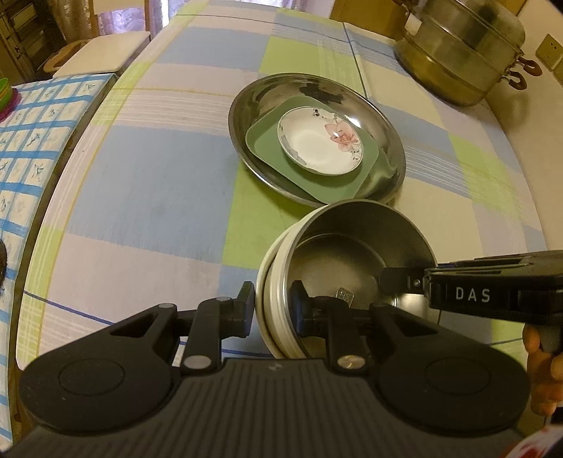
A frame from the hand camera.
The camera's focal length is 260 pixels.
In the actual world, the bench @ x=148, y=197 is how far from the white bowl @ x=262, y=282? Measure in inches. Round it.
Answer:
7
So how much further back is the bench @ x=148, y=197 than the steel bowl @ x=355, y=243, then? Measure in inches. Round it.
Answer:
2
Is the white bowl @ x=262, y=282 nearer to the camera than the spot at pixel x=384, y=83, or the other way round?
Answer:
white bowl @ x=262, y=282
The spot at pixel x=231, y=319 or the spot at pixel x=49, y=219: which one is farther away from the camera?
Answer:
spot at pixel x=49, y=219
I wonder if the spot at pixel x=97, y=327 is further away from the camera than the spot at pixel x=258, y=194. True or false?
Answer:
False
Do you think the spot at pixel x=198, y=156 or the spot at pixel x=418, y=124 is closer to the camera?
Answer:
spot at pixel x=198, y=156
